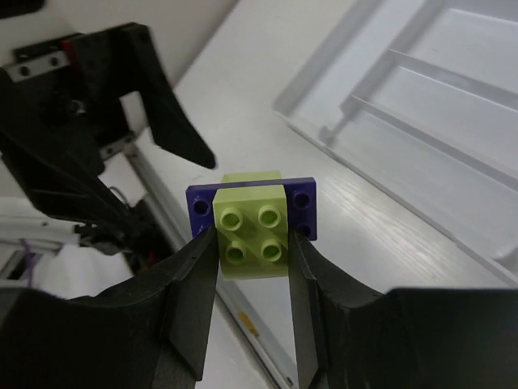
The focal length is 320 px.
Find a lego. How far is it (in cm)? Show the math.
Location: (251, 214)
Edges: (248, 187), (254, 277)
Size in the image = sqrt((254 - 248)^2 + (277 - 187)^2) = 90 px
True size ≈ 4.2 cm
Depth = focal length * true size / size in the image = 320 * 4.2 / 90 = 14.9 cm
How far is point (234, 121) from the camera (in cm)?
61.1
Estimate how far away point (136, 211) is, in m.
0.674
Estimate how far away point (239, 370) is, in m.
0.434
